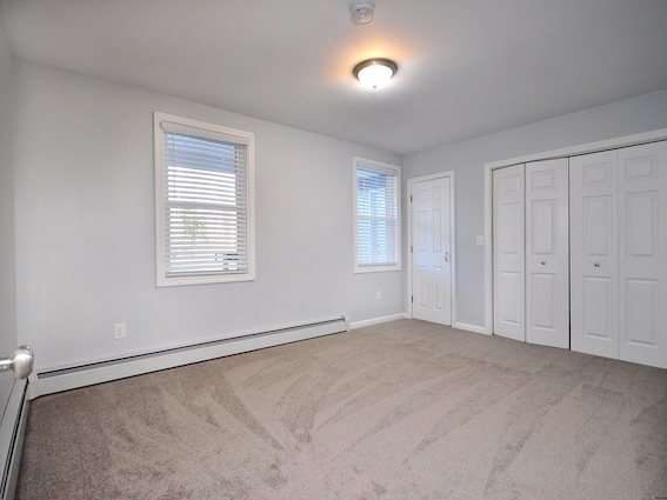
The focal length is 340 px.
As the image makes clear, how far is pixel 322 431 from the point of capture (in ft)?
6.79

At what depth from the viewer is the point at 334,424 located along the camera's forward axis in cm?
216

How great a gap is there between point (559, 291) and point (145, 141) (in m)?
4.56

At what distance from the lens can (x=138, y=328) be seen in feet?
9.61

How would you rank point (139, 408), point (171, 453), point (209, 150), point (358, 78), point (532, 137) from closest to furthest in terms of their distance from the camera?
point (171, 453) < point (139, 408) < point (358, 78) < point (209, 150) < point (532, 137)

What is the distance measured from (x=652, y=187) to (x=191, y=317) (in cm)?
456

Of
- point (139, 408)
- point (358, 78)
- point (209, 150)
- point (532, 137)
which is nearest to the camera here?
point (139, 408)

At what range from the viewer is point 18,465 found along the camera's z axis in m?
1.64

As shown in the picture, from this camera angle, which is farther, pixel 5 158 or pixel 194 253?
pixel 194 253

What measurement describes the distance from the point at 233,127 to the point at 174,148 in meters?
0.68

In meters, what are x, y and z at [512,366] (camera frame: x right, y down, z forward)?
(1.67, 1.10, 3.27)

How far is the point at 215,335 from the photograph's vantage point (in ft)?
11.2

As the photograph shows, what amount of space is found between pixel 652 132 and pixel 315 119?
322 cm

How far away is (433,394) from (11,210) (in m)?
3.34

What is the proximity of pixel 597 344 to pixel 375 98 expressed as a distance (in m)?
3.40

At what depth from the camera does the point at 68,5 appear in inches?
76.9

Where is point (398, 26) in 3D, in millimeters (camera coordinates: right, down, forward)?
(415, -1452, 2225)

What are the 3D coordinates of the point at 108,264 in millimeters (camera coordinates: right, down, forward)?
(-1906, 120, 2785)

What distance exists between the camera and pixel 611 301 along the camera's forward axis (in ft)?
11.7

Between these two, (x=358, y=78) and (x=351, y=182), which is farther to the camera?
(x=351, y=182)

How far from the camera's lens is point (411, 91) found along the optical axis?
3.15 m

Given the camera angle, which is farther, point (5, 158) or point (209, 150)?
point (209, 150)

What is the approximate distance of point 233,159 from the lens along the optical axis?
3.57 metres
